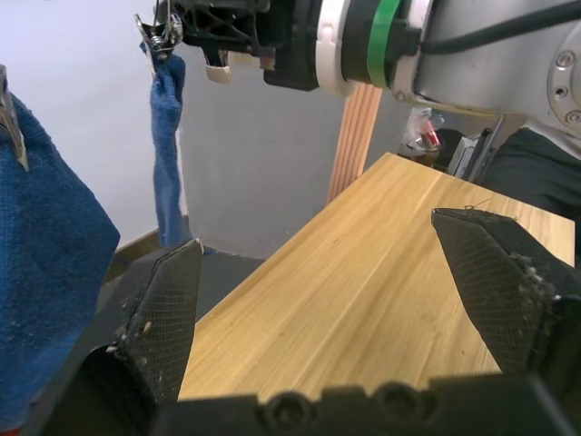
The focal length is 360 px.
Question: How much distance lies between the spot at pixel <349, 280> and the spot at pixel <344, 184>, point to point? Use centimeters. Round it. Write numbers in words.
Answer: twenty centimetres

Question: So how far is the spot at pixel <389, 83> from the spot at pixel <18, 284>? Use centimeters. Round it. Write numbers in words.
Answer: eighteen centimetres

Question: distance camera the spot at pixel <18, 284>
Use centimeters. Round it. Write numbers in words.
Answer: fourteen centimetres

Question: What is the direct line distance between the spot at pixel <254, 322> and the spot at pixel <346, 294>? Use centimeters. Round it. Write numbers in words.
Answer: nine centimetres

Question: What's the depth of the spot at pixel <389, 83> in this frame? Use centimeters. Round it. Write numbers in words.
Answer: seventeen centimetres

